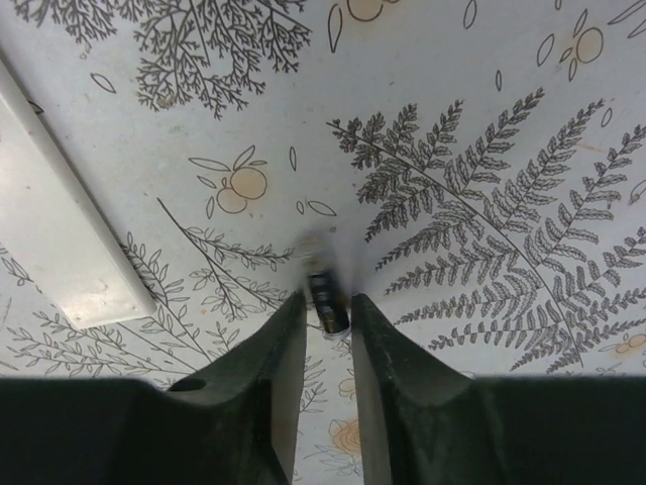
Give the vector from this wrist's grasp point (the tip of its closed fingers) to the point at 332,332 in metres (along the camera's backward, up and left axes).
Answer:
(-0.004, -0.012, -0.002)

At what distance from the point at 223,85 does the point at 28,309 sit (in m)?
0.101

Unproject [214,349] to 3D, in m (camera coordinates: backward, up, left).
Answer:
(-0.162, -0.039, 0.040)

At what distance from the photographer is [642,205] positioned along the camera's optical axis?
0.445 ft

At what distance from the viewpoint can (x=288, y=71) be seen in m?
0.101

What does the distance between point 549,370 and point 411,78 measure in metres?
0.153

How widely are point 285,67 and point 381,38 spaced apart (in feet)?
0.074

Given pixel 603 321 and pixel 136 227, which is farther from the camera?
pixel 603 321

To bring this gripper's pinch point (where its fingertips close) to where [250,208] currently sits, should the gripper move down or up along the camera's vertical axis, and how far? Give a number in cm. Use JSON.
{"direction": "up", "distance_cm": 3.0}

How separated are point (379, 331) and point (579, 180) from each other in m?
0.079

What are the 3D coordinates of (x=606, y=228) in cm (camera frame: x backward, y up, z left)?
(-14.1, 0.4, -9.3)

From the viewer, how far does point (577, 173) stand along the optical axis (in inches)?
4.97

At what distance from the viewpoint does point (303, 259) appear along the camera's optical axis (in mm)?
138

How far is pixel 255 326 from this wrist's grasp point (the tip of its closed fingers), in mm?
28

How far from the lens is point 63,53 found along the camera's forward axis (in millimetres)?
95

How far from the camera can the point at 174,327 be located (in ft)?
0.500

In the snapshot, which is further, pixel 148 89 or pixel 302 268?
pixel 302 268

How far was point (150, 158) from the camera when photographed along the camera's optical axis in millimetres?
112

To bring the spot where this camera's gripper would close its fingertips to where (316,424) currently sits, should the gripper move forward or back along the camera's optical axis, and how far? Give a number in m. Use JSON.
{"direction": "forward", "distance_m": 0.054}

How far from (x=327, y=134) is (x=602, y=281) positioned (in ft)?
0.388

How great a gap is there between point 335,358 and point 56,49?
132mm

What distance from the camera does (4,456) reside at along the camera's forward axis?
31 millimetres

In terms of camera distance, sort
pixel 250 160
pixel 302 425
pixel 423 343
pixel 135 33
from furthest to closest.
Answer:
pixel 302 425
pixel 423 343
pixel 250 160
pixel 135 33

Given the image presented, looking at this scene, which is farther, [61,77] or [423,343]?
[423,343]

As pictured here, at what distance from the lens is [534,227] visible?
0.452 feet

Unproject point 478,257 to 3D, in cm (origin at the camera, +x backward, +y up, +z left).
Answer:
(-14.4, -0.5, -5.2)

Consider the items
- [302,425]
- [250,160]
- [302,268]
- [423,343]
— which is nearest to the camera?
[250,160]
